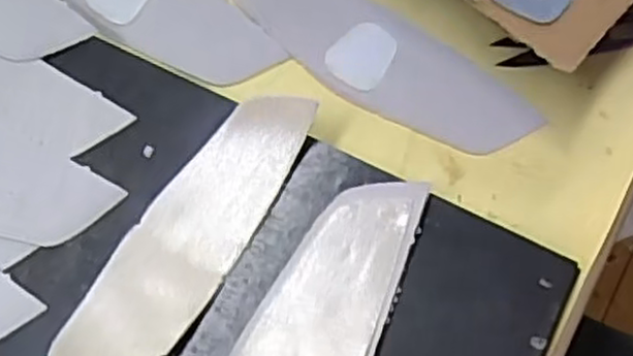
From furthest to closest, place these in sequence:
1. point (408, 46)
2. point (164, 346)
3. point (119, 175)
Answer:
point (408, 46) > point (119, 175) > point (164, 346)

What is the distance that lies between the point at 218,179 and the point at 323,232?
0.060 metres

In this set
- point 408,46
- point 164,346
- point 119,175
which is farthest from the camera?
point 408,46

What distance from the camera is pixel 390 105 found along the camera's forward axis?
420 millimetres

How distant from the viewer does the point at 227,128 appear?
0.379 meters

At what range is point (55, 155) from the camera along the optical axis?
0.391 meters

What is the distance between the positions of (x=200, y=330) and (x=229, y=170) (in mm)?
78

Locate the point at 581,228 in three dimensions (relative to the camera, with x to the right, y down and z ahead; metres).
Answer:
(0.137, 0.026, 0.393)

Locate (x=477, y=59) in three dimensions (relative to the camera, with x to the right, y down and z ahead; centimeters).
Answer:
(9.1, -6.7, 42.8)

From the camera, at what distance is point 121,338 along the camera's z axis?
34.5 centimetres

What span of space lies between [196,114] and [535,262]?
0.608ft

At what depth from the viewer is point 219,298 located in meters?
0.370

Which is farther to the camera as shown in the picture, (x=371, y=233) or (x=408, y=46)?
(x=408, y=46)

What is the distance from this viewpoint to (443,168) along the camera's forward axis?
0.411 m

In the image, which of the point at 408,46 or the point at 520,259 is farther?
the point at 408,46

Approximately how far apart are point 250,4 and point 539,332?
23.8 centimetres

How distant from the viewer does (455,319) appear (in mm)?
363

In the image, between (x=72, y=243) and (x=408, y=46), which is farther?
(x=408, y=46)

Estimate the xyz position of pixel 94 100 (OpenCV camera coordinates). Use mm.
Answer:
(-115, -40, 401)

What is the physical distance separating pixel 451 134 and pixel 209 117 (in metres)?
0.131

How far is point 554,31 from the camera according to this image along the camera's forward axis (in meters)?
0.367

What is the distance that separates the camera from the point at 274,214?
380 mm

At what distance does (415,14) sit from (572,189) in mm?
128
